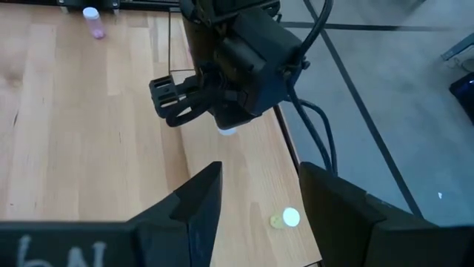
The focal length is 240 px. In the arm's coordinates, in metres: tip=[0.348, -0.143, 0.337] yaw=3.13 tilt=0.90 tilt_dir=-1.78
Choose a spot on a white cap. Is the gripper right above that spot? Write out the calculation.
White cap: at (292, 218)
Where the gripper would land: (192, 239)
Offset right in the picture ≈ 0.134 m
Offset up in the picture ≈ 0.023 m
Picture right, in the arm's axes = (cos(yaw), sin(yaw)) = (cos(3.13), sin(3.13)) = (-1.000, 0.012)
Picture up, in the arm's axes = (-sin(yaw), cos(yaw)) = (-0.012, -1.000)
Move = offset right × picture right + offset up × picture up = 0.134 × (-1.000, 0.012) + 0.023 × (-0.012, -1.000) = (-0.134, -0.021) m
New position = tip + move = (0.348, -0.143) + (-0.134, -0.021) = (0.214, -0.164) m
Distance to move = √((-0.134)² + (-0.021)²) = 0.136 m
Lined up (within 0.02 m)? 0.136 ≥ 0.02, so no
